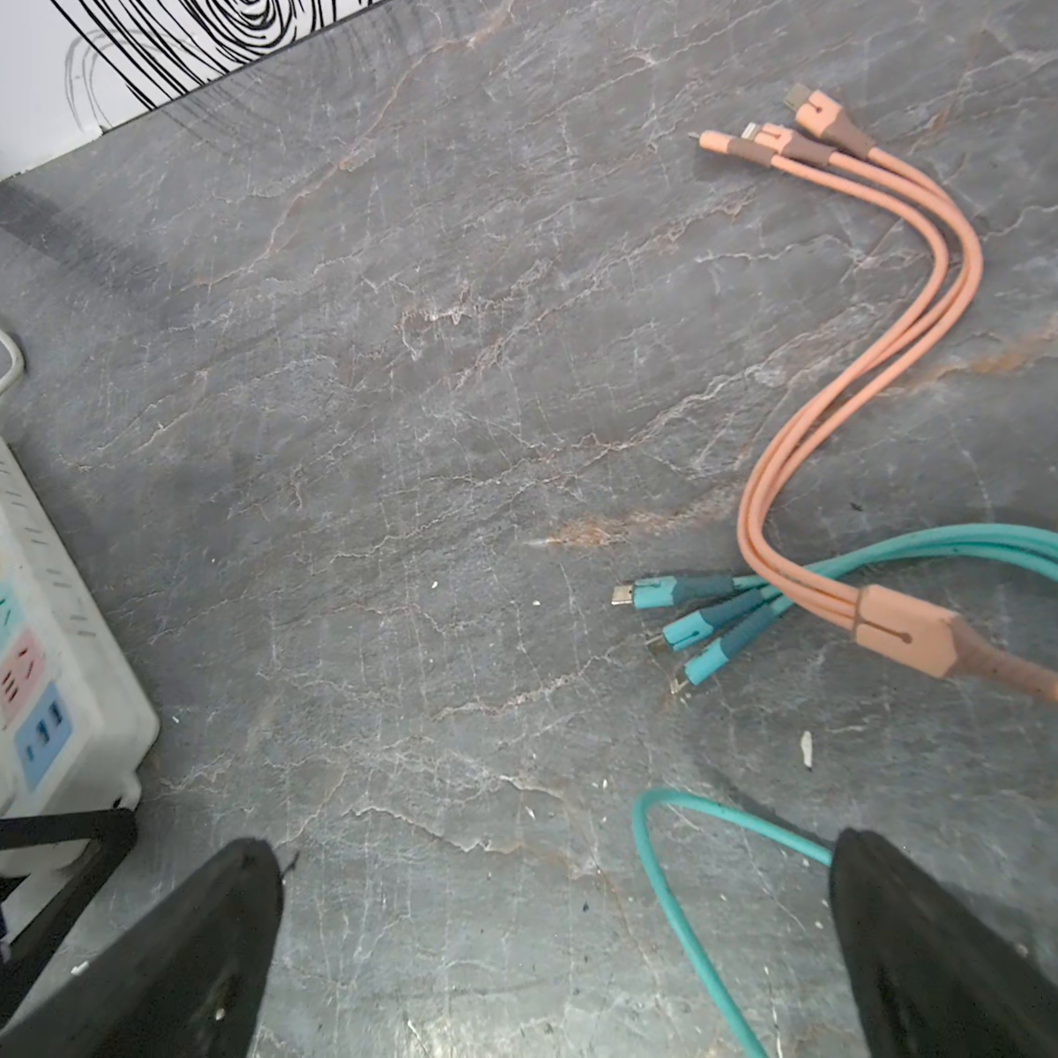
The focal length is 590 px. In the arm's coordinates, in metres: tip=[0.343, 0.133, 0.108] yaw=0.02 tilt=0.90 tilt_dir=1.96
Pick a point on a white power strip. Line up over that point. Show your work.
White power strip: pixel (56, 725)
Spot straight below the gripper: (681, 812)
Offset right in the picture ≈ -0.272 m
Offset up in the picture ≈ 0.029 m
Picture right, in the arm's axes = (cos(yaw), sin(yaw)) = (cos(0.02), sin(0.02)) = (1.000, 0.020)
Picture up, in the arm's axes = (-sin(yaw), cos(yaw)) = (-0.020, 1.000)
Move = offset right · picture right + offset up · picture up = -0.272 · (1.000, 0.020) + 0.029 · (-0.020, 1.000) = (-0.273, 0.024) m
New position = tip + move = (0.343, 0.133) + (-0.273, 0.024) = (0.070, 0.157) m
Distance to move = √((-0.273)² + 0.024²) = 0.274 m
Lined up already (within 0.02 m)? 0.274 ≥ 0.02, so no
